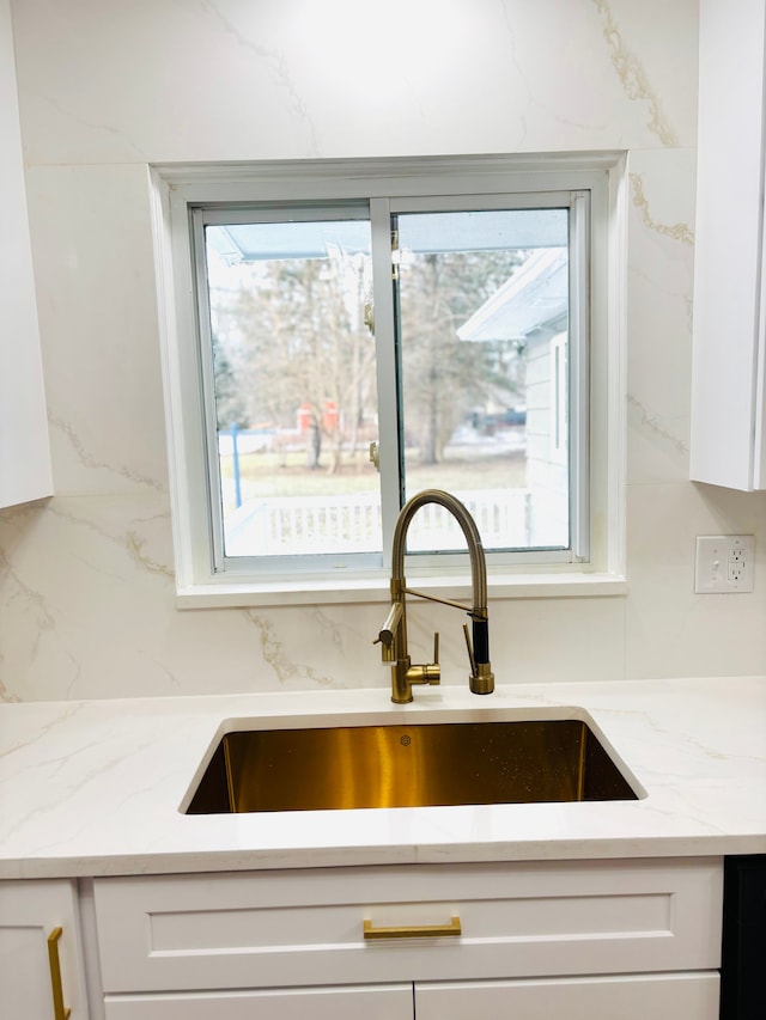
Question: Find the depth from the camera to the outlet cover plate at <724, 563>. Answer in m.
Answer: Around 1.71 m.

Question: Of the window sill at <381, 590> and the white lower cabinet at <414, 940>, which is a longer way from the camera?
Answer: The more distant is the window sill.

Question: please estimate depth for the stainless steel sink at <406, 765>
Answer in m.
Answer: Close to 1.65 m.

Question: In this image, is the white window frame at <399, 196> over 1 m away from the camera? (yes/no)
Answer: Yes.

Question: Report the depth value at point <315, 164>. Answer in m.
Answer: About 1.65 m from the camera.

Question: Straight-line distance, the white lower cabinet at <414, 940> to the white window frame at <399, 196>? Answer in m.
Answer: The distance is about 1.31 m.

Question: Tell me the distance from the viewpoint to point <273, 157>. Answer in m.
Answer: Roughly 1.62 m.

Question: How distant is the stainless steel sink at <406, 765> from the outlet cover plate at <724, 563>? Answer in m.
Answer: About 0.72 m, straight-line.

